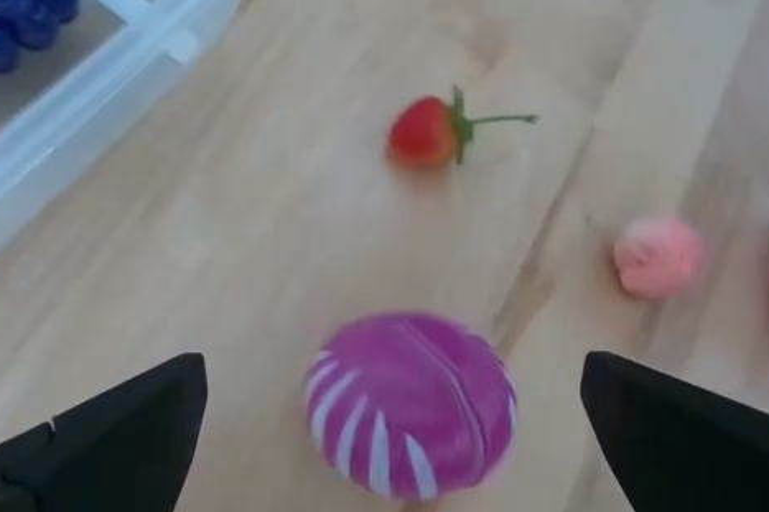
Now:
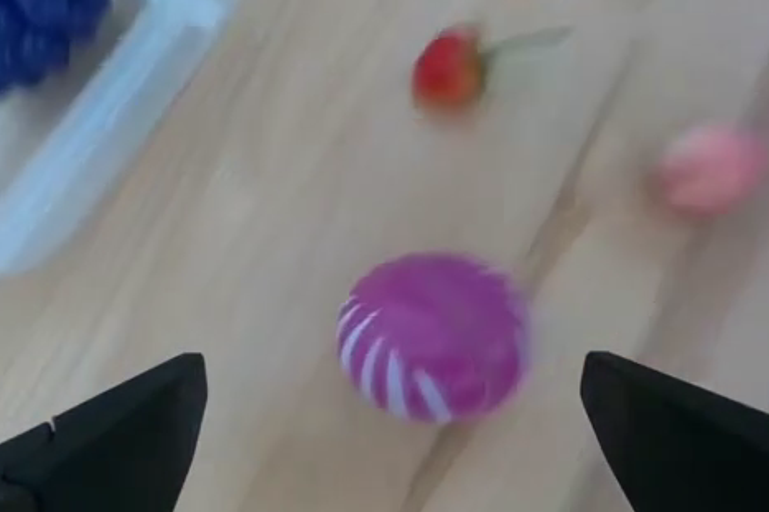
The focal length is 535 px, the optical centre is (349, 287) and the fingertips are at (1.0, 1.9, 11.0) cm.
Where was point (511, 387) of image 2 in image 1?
[498, 459]
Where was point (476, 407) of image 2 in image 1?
[462, 480]
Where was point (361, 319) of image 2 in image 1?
[339, 376]
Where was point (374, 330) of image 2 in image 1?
[357, 387]
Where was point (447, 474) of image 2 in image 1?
out of view
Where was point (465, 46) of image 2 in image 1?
[447, 112]
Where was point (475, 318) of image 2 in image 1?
[463, 380]
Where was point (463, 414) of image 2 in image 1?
[445, 487]
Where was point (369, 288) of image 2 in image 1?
[345, 344]
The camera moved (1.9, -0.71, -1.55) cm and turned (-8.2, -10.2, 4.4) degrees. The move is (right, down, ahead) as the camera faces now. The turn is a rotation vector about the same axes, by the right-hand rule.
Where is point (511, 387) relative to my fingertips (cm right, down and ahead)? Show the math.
Match in image 1: (498, 459)
Lens distortion: small
With the camera's turn undone = (498, 459) rotated by (8.2, 10.2, -4.4) degrees = (611, 371)
Shift in x = 611 − 511 = 100 px
Pixels from centre = 611 − 349 = 262 px
Depth = (focal length × move right − pixels from centre × move ahead) / shift = (535 × 1.9 − 262 × (-1.55)) / 100 = (1016.5 − (-406.1)) / 100 = 1422.6 / 100 = 14.2 cm
Right of the camera = (x − centre x) × depth / focal length = (511 − 349) × 14.2 / 535 = 4.3 cm
Down from the camera = (y − centre y) × depth / focal length = (387 − 287) × 14.2 / 535 = 2.7 cm
Offset = (right, down, depth) − fingertips = (4.3, 2.7, 14.2) − (1.0, 1.9, 11.0) = (3.3, 0.8, 3.2) cm
Between the fingers? no
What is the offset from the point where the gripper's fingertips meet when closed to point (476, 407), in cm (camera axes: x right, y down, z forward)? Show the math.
Match in image 1: (462, 480)
Lens distortion: small
With the camera's turn undone = (462, 480) rotated by (8.2, 10.2, -4.4) degrees = (572, 392)
Shift in x = 572 − 476 = 96 px
Pixels from centre = 572 − 349 = 223 px
Depth = (focal length × move right − pixels from centre × move ahead) / shift = (535 × 1.9 − 223 × (-1.55)) / 96 = (1016.5 − (-345.65)) / 96 = 1362.15 / 96 = 14.2 cm
Right of the camera = (x − centre x) × depth / focal length = (476 − 349) × 14.2 / 535 = 3.4 cm
Down from the camera = (y − centre y) × depth / focal length = (407 − 287) × 14.2 / 535 = 3.2 cm
Offset = (right, down, depth) − fingertips = (3.4, 3.2, 14.2) − (1.0, 1.9, 11.0) = (2.4, 1.3, 3.2) cm
Between the fingers? no
